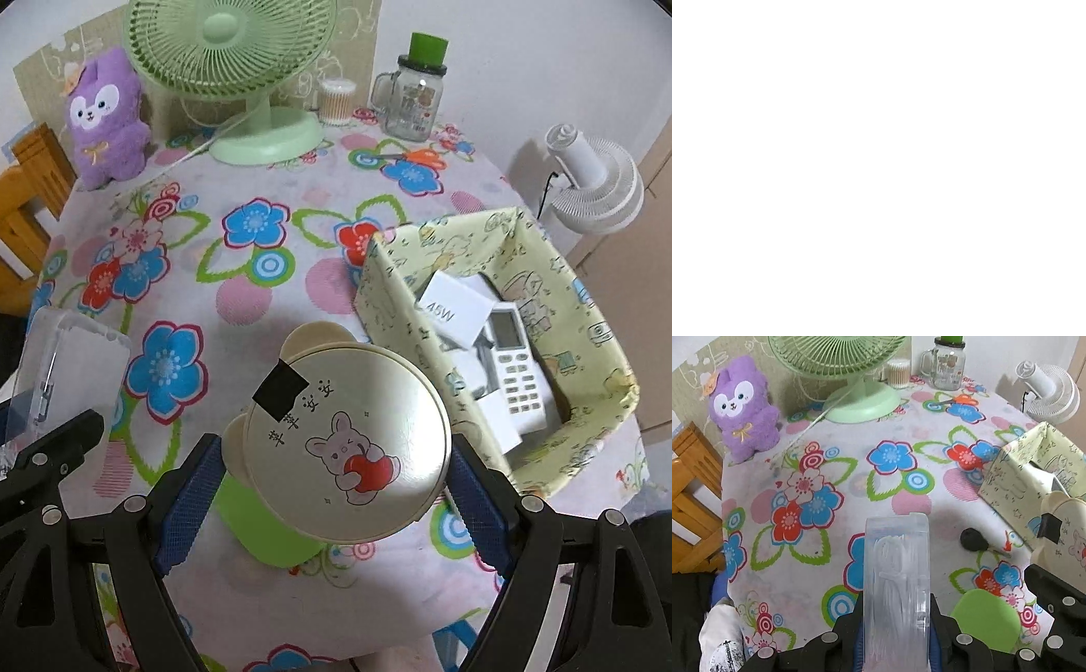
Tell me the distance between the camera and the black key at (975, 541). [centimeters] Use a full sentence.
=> The estimated depth of the black key at (975, 541) from the camera is 25.0 centimetres.
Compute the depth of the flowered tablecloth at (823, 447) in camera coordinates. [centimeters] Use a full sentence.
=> Measured from the camera, the flowered tablecloth at (823, 447) is 37.9 centimetres away.
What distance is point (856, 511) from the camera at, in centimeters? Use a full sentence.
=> Point (856, 511) appears at a camera distance of 29.2 centimetres.
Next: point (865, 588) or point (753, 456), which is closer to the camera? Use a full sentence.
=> Out of point (865, 588) and point (753, 456), closest to the camera is point (865, 588).
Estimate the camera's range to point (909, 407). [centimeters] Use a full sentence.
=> The estimated depth of point (909, 407) from the camera is 42.9 centimetres.
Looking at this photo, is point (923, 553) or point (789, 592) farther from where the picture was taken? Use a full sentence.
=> Of point (923, 553) and point (789, 592), the one farther from the camera is point (789, 592).
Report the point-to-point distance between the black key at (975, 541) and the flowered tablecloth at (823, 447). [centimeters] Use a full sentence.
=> Measured in 3D, the distance from the black key at (975, 541) to the flowered tablecloth at (823, 447) is 30.3 centimetres.
